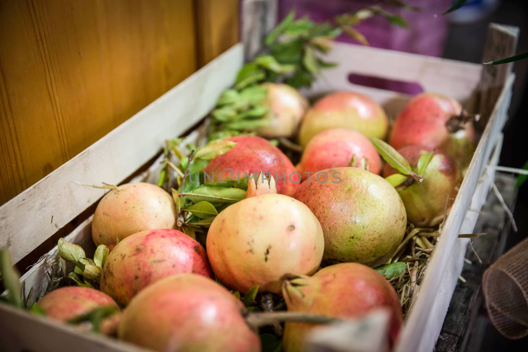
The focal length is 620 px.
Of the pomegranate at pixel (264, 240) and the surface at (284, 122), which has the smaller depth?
The pomegranate at pixel (264, 240) sits closer.
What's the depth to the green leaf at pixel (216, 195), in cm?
The green leaf at pixel (216, 195) sits about 49.2 centimetres away.
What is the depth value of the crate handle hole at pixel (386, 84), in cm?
Around 82.9 centimetres.
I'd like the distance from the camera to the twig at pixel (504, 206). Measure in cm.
Around 56.1 centimetres.
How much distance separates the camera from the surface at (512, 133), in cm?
Somewhere near 110.4 centimetres.
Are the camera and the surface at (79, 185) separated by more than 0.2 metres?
Yes
